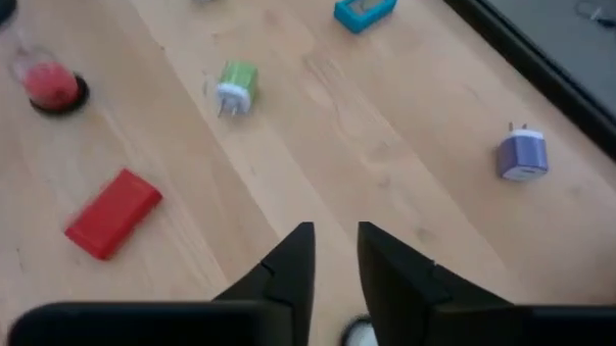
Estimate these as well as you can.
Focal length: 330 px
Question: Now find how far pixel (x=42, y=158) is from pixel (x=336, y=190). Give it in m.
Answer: A straight line from pixel (x=336, y=190) to pixel (x=42, y=158) would be 0.241 metres long.

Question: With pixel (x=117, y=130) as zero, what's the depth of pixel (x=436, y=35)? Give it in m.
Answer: Relative to pixel (x=117, y=130), pixel (x=436, y=35) is further back by 0.083 metres.

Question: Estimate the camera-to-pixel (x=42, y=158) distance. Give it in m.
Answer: The z-distance from the camera to pixel (x=42, y=158) is 0.262 metres.

